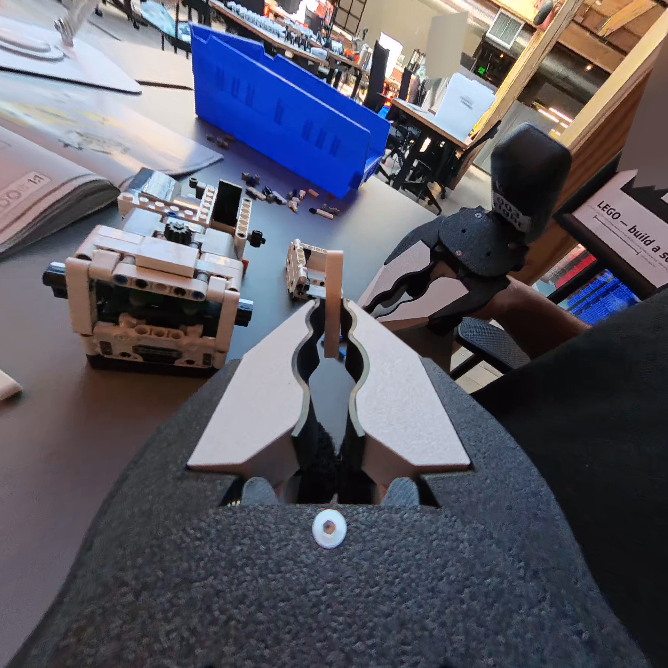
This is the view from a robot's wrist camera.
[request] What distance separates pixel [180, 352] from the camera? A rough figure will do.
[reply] 159 mm.
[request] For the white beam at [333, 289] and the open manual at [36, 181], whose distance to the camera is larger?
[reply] The open manual.
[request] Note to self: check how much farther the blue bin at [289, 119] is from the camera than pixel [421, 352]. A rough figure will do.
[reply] 121 mm.
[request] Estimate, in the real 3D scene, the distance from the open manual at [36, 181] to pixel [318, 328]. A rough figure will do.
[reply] 235 mm.
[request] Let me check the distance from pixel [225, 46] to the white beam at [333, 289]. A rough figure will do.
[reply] 450 mm.
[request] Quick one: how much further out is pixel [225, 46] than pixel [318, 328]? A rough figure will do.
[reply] 247 mm.
